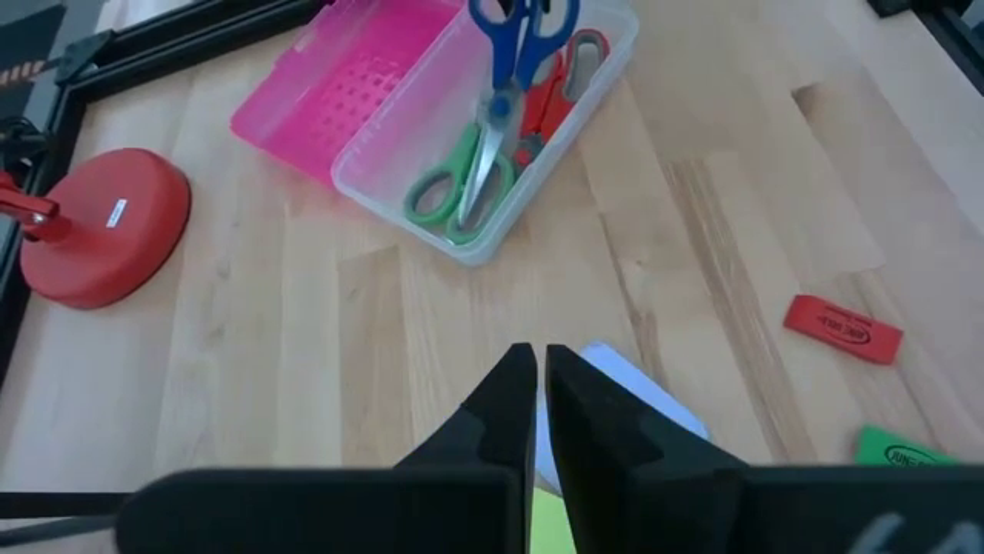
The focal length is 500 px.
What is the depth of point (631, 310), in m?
0.291
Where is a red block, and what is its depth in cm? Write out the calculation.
Position in the image: (841, 327)
Edge pixels: (836, 347), (851, 310)
Size in pixels = sqrt((851 - 836)^2 + (347 - 310)^2) = 40 px
Actual size: about 2.1 cm
Distance = focal length * actual size / size in pixels = 500 * 2.1 / 40 = 26.2 cm
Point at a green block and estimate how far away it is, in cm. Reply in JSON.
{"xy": [903, 448], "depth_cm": 22.6}
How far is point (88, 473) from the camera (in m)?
0.340
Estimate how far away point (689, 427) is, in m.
0.242
